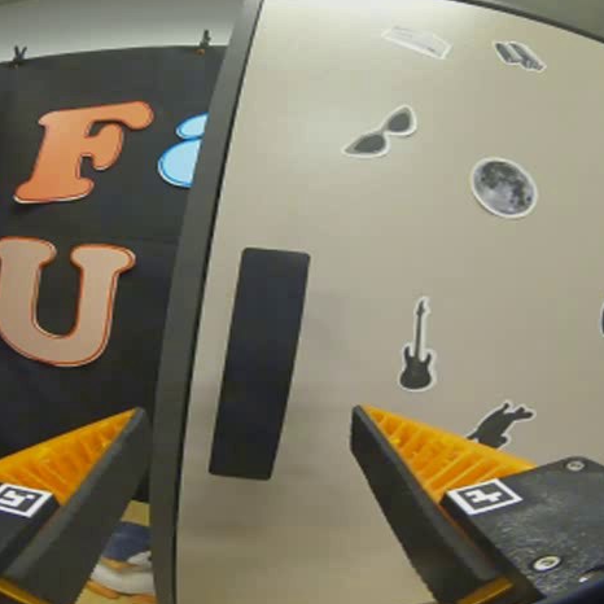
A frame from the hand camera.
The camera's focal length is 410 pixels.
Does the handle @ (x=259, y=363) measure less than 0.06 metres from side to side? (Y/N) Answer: Y
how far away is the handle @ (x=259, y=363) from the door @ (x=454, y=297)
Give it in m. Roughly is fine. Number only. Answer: 0.11
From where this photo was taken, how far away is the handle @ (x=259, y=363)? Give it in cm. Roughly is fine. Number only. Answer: 18
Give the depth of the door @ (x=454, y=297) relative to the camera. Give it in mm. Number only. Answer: 204
